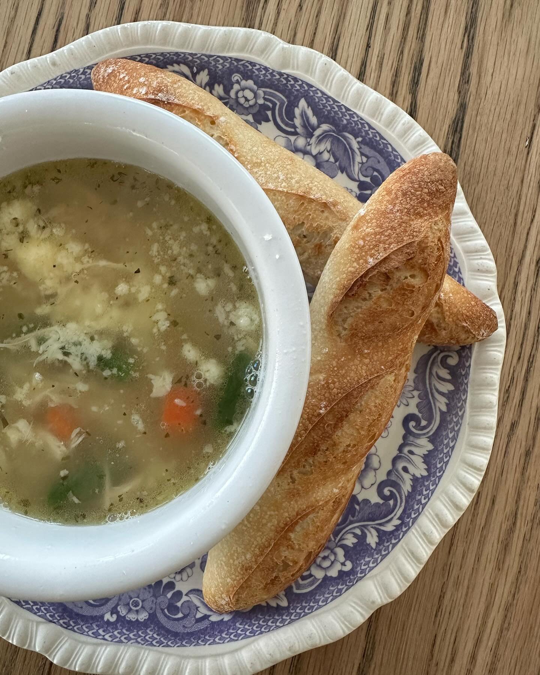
Input: How long would a straight line from the surface at <195, 350> to the crusty bread loaf seen at <345, 379> be?
(1) 0.095 meters
(2) 0.058 meters
Output: (2)
Input: camera to the crusty bread loaf seen at <345, 379> distance pls
(1) 0.333 meters
(2) 0.493 meters
(3) 0.225 meters
(4) 0.729 meters
Output: (1)
Input: Is the surface at <0, 540> nearer the camera than the surface at <468, 327>, or is it the reverse?
(1) the surface at <468, 327>
(2) the surface at <0, 540>
Output: (2)
